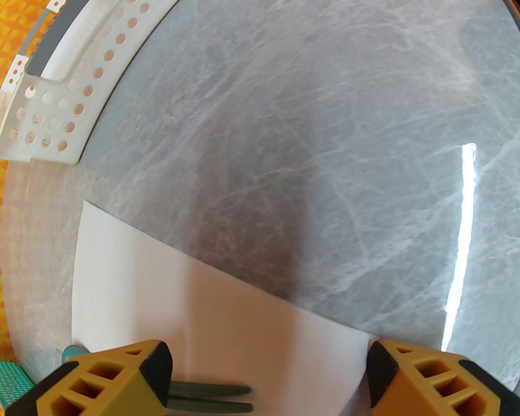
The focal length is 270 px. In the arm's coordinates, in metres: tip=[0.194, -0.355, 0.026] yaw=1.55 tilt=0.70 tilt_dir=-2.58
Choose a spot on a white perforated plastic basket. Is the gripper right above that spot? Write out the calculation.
White perforated plastic basket: at (49, 120)
Going straight down, the gripper lands at: (265, 330)
Offset right in the image ≈ -0.141 m
Offset up in the image ≈ 0.117 m
Image right, in the arm's axes = (cos(yaw), sin(yaw)) = (cos(1.55), sin(1.55)) = (0.021, 1.000)
Image up, in the arm's axes = (-sin(yaw), cos(yaw)) = (-1.000, 0.021)
Move = offset right · image right + offset up · image up = -0.141 · (0.021, 1.000) + 0.117 · (-1.000, 0.021) = (-0.120, -0.139) m
Goal = tip + move = (0.194, -0.355) + (-0.120, -0.139) = (0.074, -0.494) m
Length of the move = √((-0.120)² + (-0.139)²) = 0.184 m
Lined up (within 0.02 m)? 0.184 ≥ 0.02, so no
